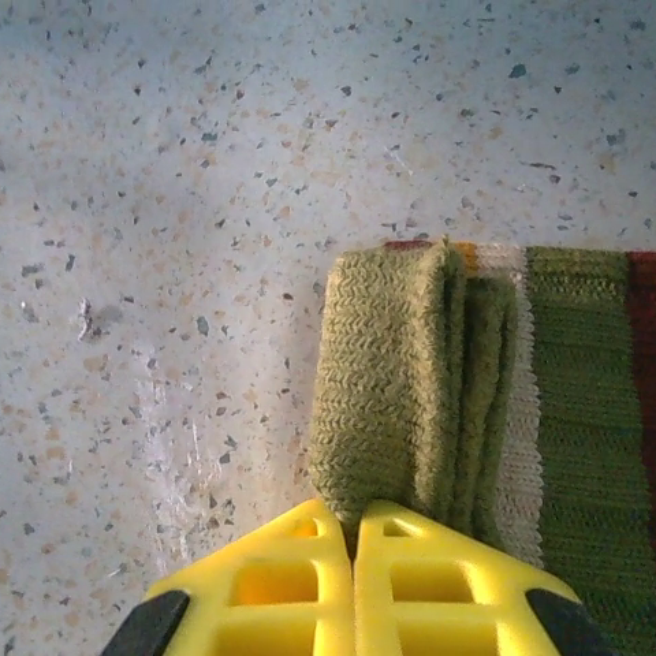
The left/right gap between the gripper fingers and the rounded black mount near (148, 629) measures one inch left.
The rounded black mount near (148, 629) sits two inches from the camera.
